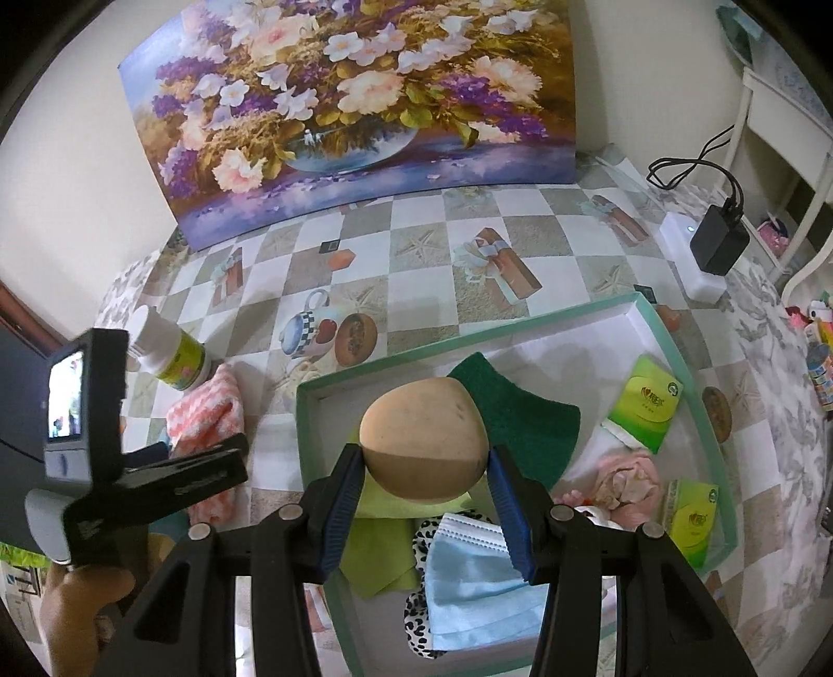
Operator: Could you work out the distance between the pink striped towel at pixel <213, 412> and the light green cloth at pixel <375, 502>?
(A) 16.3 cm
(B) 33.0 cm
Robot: A
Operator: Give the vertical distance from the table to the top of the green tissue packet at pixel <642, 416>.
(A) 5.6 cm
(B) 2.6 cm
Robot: B
